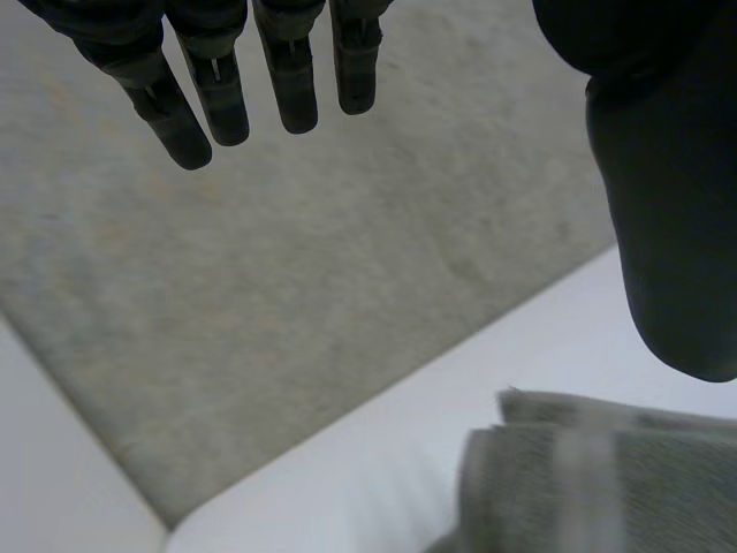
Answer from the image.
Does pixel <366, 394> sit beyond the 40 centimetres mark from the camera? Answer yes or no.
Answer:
Yes
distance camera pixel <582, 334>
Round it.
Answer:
58 centimetres
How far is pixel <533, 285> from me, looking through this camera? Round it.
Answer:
75 centimetres
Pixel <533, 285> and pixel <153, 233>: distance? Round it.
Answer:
59 centimetres
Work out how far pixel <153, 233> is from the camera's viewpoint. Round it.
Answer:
63 centimetres
